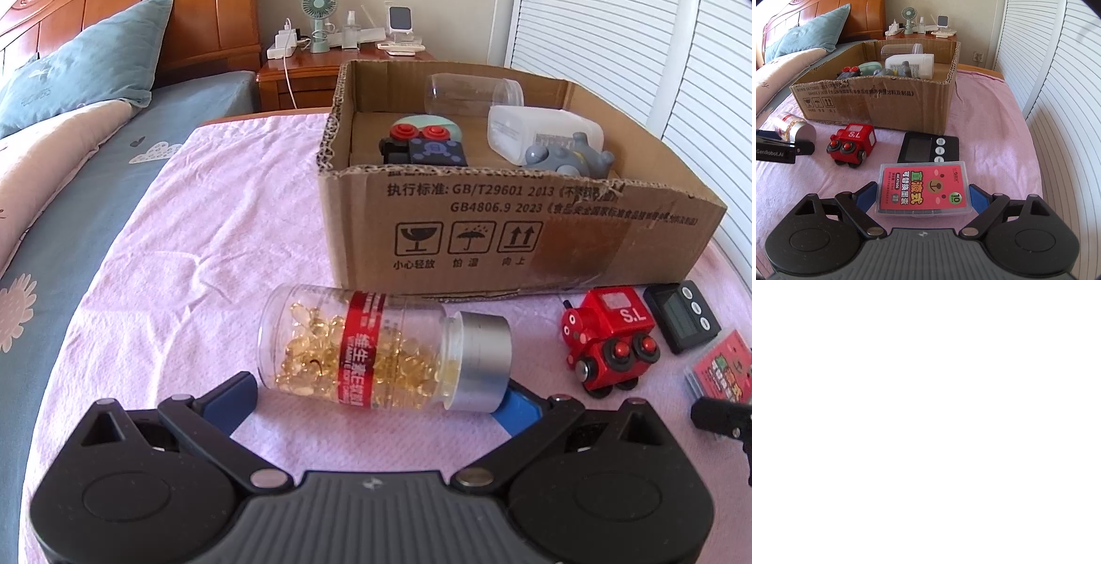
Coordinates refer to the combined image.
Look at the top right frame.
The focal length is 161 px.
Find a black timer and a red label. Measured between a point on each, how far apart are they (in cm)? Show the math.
Black timer: pixel (928, 148), depth ≈ 18.9 cm
Red label: pixel (923, 191), depth ≈ 13.0 cm
Offset in the image plane ≈ 3.5 cm
Depth offset = 18.9 − 13.0 = 5.9 cm
Total distance = √(offset in the image plane² + depth offset²) = √(3.5² + 5.9²) = 6.9 cm
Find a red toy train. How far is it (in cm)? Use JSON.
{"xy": [852, 145], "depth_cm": 16.6}
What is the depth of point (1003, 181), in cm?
16.6
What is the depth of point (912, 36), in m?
0.832
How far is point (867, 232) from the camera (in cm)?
5.4
